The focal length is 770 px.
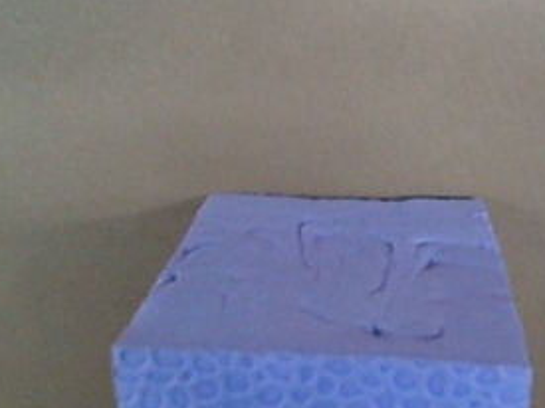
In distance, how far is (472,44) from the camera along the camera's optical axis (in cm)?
14.7

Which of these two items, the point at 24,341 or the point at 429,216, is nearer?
the point at 429,216

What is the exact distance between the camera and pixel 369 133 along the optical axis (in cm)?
15.7

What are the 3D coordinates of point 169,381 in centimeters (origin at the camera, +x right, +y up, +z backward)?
(-1.4, -2.5, -11.2)

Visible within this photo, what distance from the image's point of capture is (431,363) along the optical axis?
0.10 metres

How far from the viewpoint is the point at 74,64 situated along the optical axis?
15.9 cm

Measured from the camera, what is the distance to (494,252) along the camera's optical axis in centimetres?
13.6

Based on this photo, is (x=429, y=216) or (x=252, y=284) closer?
(x=252, y=284)

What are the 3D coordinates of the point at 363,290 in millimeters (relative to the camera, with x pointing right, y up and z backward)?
(15, -14, -123)

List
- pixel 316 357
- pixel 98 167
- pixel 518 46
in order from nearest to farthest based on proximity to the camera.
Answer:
pixel 316 357
pixel 518 46
pixel 98 167

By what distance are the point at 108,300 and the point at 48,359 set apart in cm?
2.2

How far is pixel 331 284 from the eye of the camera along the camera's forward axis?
12.6cm

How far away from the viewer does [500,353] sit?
10.7 cm

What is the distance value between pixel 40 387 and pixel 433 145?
0.11m

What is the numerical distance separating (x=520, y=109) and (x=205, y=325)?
0.08m

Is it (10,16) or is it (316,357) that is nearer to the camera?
(316,357)

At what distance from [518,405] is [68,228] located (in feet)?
0.34

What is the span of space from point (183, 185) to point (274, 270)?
4.2 cm

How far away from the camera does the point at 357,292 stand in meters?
0.12

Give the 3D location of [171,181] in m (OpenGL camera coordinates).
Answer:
(-0.020, 0.005, -0.166)

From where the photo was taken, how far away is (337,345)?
10.9 cm

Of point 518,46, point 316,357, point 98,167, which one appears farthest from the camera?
point 98,167
